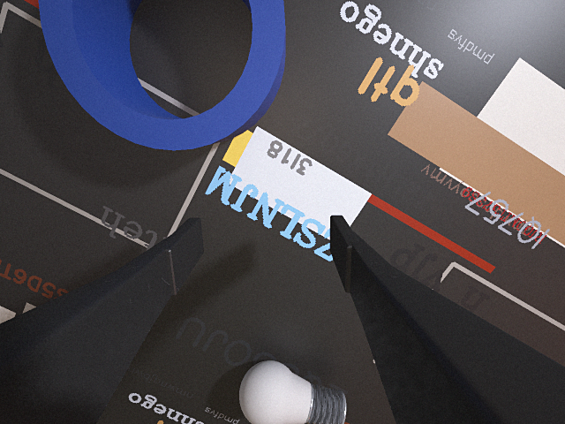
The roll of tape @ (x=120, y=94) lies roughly 10 centimeters from the fingertips.
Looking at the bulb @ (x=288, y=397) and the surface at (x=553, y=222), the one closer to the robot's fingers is the bulb @ (x=288, y=397).
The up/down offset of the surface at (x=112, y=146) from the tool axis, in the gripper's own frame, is 4 centimeters up.
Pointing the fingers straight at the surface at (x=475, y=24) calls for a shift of 12 centimeters right and 11 centimeters up.
